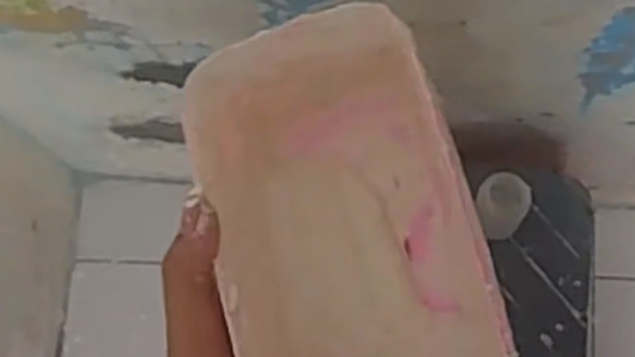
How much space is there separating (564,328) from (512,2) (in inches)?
15.05

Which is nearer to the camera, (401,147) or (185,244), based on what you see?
(185,244)

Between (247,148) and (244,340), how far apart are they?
0.11m

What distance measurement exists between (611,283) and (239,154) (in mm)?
1168

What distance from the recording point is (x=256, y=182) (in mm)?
473

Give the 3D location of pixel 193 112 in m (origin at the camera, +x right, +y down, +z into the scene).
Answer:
(-0.054, -0.029, 0.432)

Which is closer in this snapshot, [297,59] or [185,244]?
[185,244]

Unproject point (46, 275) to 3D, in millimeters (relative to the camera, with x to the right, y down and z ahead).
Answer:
(-364, 132, 1361)

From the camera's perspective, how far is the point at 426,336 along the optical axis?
441 mm

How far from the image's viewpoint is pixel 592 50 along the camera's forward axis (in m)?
0.88

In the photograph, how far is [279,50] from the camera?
1.469 ft

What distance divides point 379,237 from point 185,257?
0.10m

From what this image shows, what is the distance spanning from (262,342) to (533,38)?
490 mm

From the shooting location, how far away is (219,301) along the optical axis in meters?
0.41

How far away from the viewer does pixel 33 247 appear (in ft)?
4.37

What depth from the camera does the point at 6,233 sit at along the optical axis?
4.150ft

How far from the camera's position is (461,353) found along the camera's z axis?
438mm

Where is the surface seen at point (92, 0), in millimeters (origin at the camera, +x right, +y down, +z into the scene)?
(-194, -156, 863)

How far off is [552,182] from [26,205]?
0.70 metres

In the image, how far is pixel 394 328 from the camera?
1.454ft
